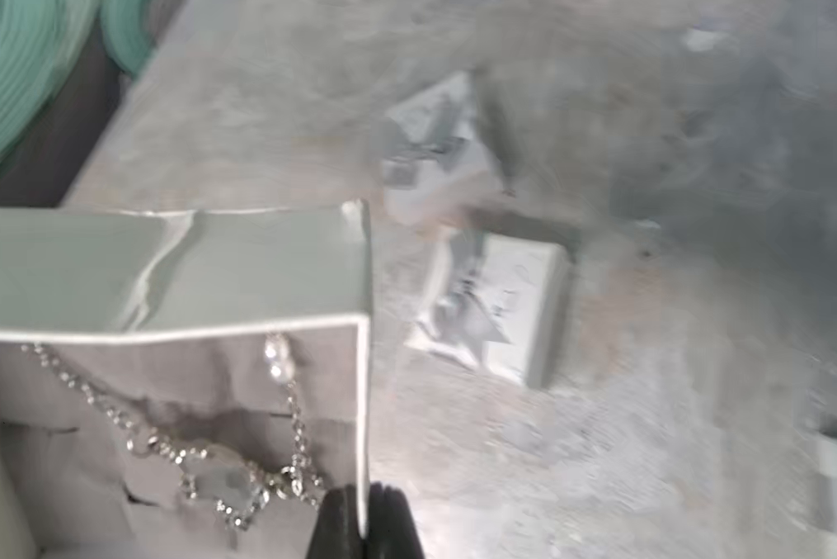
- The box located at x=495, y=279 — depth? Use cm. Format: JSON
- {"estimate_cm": 33.7}
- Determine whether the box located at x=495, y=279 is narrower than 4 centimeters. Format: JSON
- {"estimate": false}
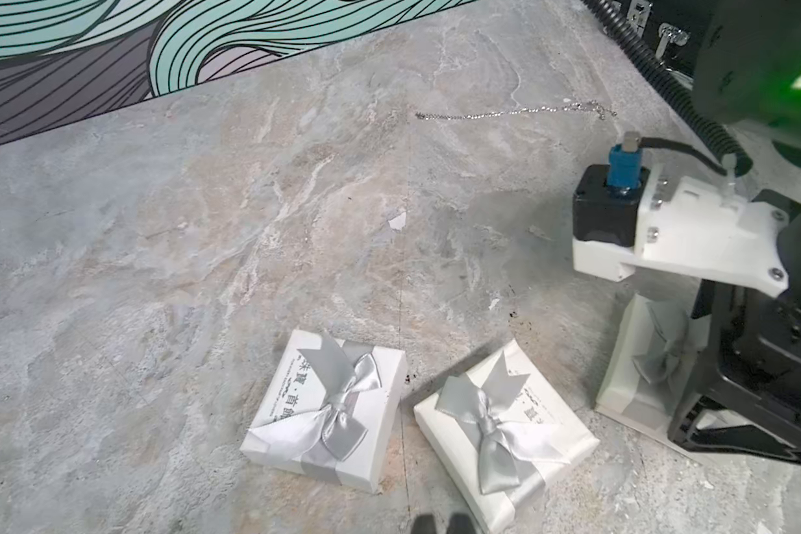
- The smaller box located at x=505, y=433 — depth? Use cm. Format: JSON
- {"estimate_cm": 23.4}
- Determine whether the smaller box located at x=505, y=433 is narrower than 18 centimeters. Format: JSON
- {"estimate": true}
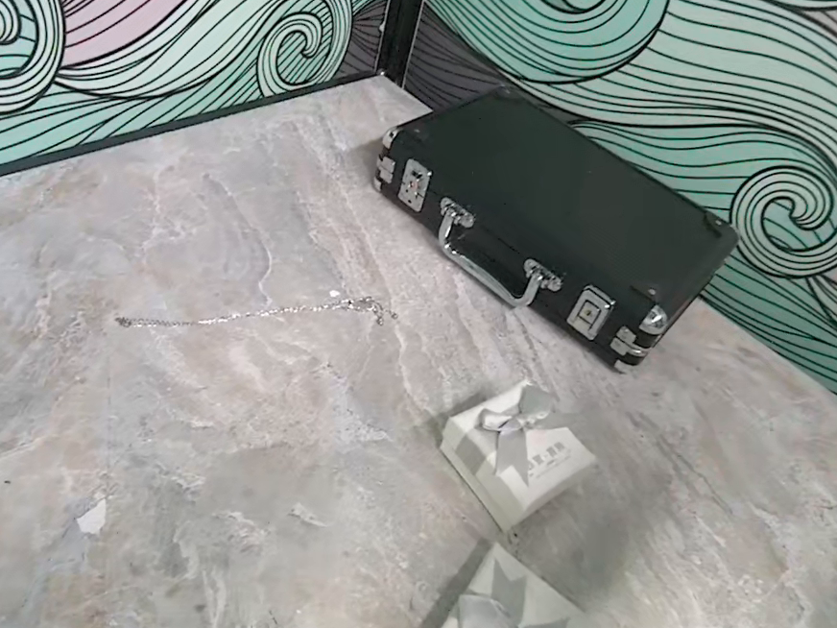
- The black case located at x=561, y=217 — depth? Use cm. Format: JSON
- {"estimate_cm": 55.7}
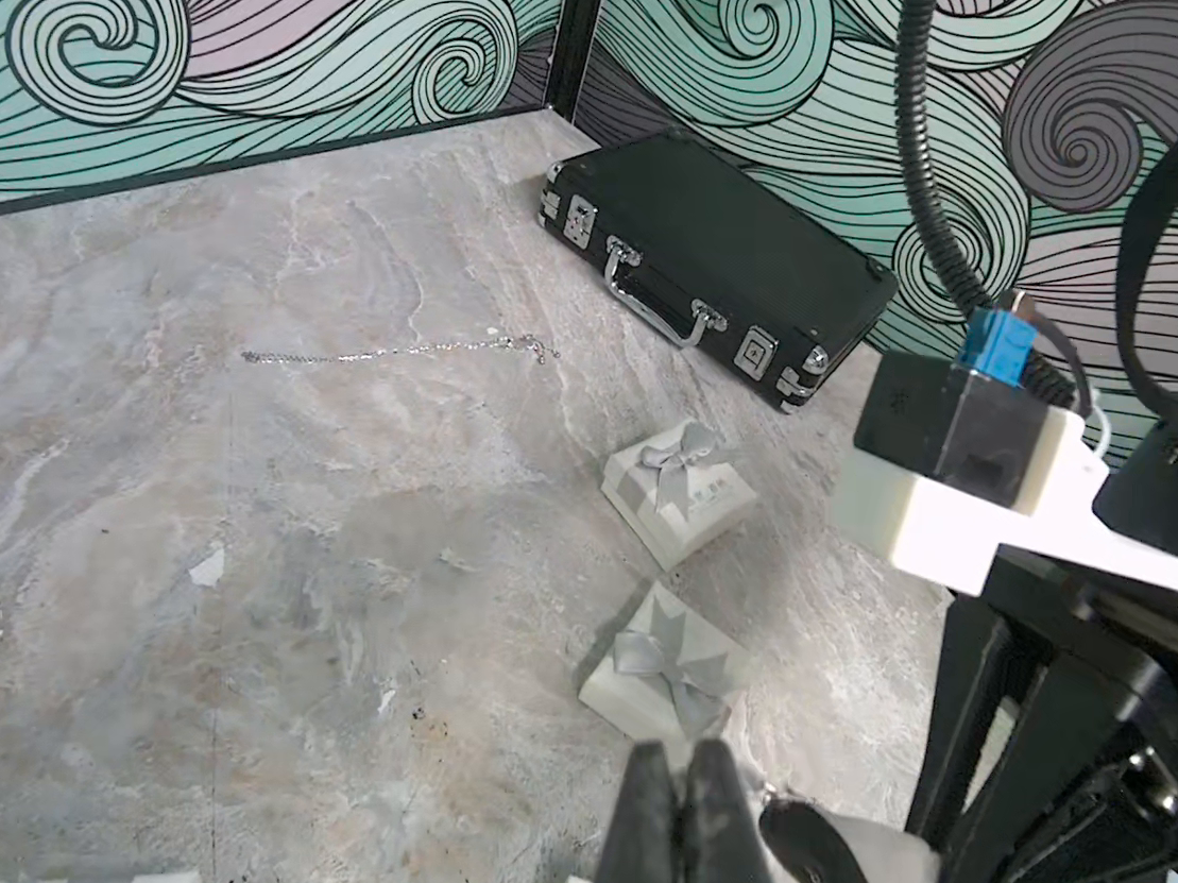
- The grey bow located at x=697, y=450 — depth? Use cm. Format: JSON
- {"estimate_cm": 47.1}
